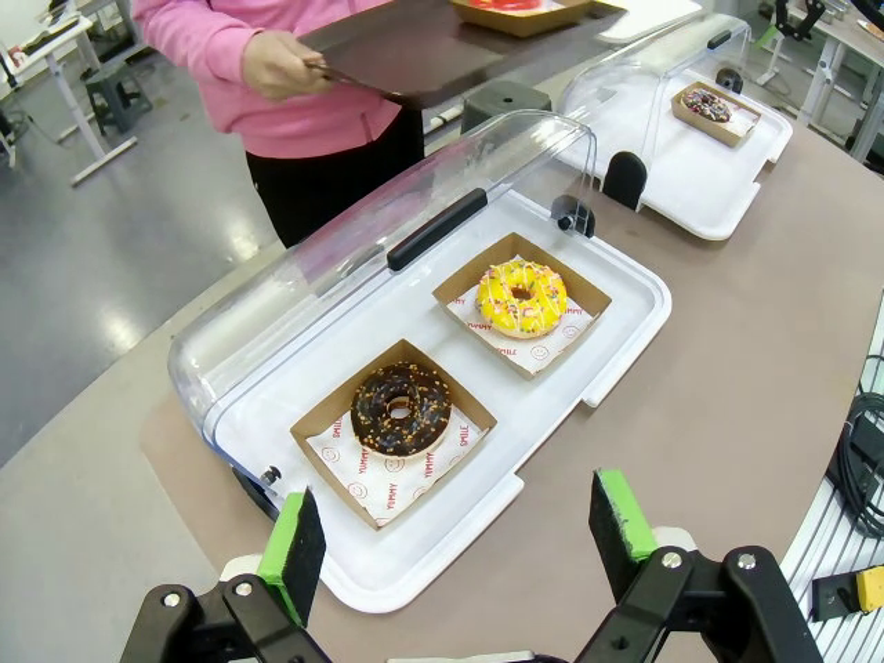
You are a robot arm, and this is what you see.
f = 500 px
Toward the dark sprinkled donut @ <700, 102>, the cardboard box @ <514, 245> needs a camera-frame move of 14.2 inches right, 11.7 inches up and 5.8 inches forward.
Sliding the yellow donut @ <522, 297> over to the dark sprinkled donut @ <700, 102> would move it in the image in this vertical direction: up.
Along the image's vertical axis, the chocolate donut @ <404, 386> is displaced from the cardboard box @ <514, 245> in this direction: down.
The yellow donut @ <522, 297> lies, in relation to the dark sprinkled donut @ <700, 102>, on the left side of it in the image.
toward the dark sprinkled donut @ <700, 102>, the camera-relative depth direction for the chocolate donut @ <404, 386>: farther
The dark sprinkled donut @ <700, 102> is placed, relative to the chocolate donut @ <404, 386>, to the right in this shot.
